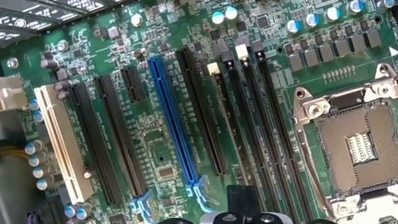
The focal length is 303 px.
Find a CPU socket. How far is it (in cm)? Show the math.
Pixel: (360, 146)
Edge pixels: (346, 90), (382, 221)
Span in pixels = sqrt((382 - 346)^2 + (221 - 90)^2) = 136 px
True span ≈ 8.8 cm
Depth = focal length * true span / span in pixels = 303 * 8.8 / 136 = 19.6 cm
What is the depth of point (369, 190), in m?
0.20
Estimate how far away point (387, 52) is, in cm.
19.8
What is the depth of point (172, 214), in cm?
22.0
